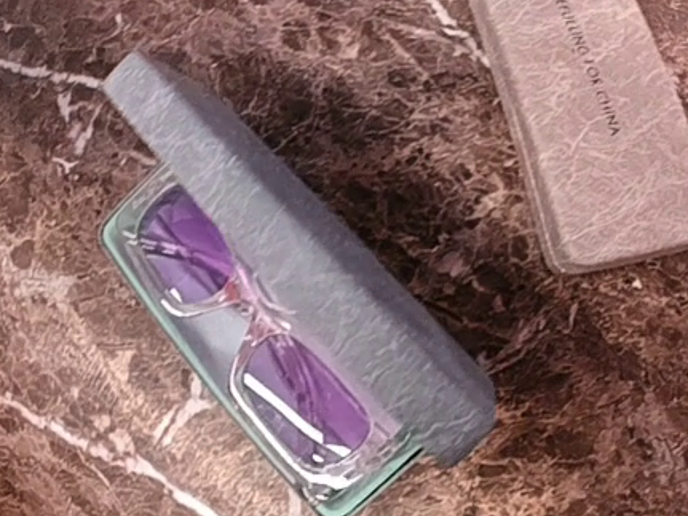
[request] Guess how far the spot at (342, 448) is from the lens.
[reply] Roughly 178 mm.
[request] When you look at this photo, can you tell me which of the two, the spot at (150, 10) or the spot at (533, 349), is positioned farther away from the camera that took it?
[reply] The spot at (150, 10).
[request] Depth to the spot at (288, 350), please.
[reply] Roughly 187 mm.
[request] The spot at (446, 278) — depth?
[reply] Roughly 215 mm.
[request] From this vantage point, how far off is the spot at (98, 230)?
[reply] Roughly 245 mm.
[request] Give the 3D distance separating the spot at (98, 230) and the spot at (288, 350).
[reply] Roughly 123 mm.
